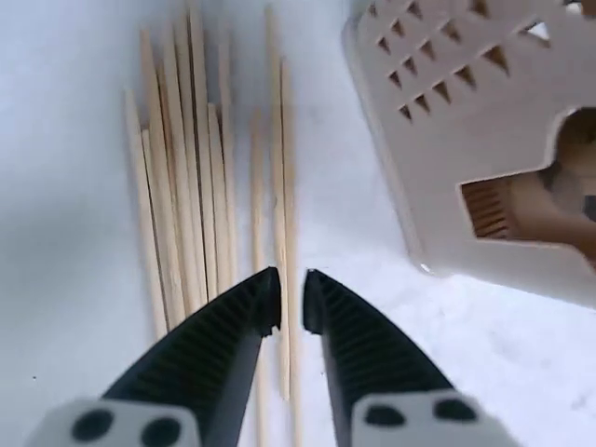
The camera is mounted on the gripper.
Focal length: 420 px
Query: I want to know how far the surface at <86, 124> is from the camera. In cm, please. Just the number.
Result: 19.1
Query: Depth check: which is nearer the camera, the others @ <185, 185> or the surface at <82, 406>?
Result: surface at <82, 406>
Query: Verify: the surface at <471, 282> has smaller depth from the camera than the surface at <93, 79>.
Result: No.
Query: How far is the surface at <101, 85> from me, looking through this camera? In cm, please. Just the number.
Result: 19.2
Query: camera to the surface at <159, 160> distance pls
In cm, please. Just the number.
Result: 19.3
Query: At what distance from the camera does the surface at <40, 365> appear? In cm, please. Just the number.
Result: 18.5
